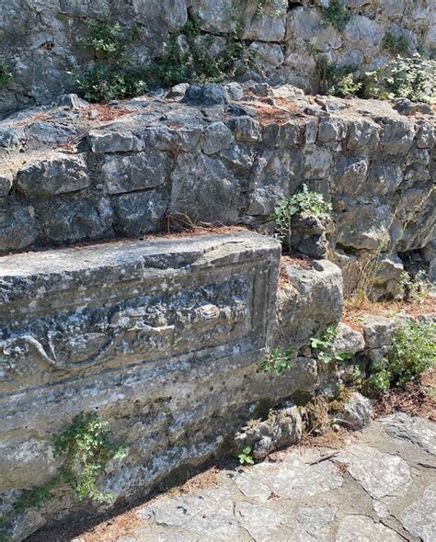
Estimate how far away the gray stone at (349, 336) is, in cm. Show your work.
Edges: (342, 322), (342, 353)
Actual size ~ 20.3 cm
Size in pixels = 353 - 322 = 31 px
Focal length ~ 530 px
Depth = focal length * actual size / size in pixels = 530 * 20.3 / 31 = 347.1 cm
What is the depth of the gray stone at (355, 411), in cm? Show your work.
Edges: (360, 393), (339, 424)
Actual size ~ 24.5 cm
Size in pixels = sqrt((360 - 339)**2 + (424 - 393)**2) = 37 px
Depth = focal length * actual size / size in pixels = 530 * 24.5 / 37 = 350.9 cm
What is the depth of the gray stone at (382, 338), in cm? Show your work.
Edges: (392, 317), (371, 362)
Actual size ~ 34.6 cm
Size in pixels = sqrt((392 - 371)**2 + (362 - 317)**2) = 50 px
Depth = focal length * actual size / size in pixels = 530 * 34.6 / 50 = 366.8 cm
